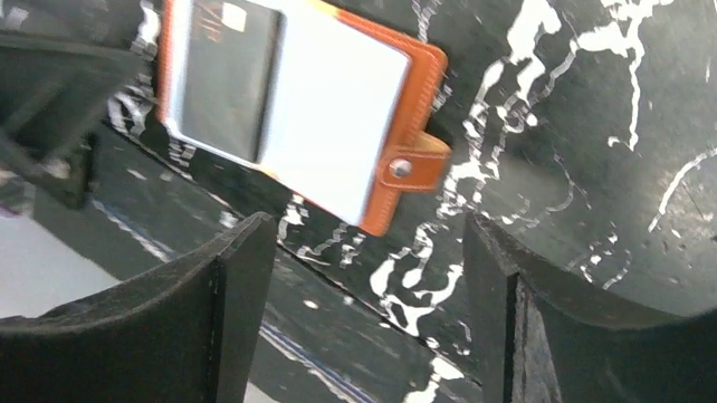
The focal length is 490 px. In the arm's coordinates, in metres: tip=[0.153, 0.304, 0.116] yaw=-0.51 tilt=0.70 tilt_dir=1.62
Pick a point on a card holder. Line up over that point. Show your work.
Card holder: at (412, 156)
Going straight down, the gripper lands at: (450, 152)
Error right in the picture ≈ -0.013 m
Error up in the picture ≈ 0.001 m
Picture right, in the arm's axes = (cos(yaw), sin(yaw)) = (cos(-0.51), sin(-0.51)) = (0.873, -0.488)
Picture up, in the arm's axes = (-sin(yaw), cos(yaw)) = (0.488, 0.873)
Move = error right × picture right + error up × picture up = -0.013 × (0.873, -0.488) + 0.001 × (0.488, 0.873) = (-0.011, 0.007) m
Target = tip + move = (0.153, 0.304) + (-0.011, 0.007) = (0.142, 0.311) m
Length of the move = √((-0.011)² + 0.007²) = 0.013 m
Lined up before moving (within 0.02 m)? 0.013 < 0.02, so yes
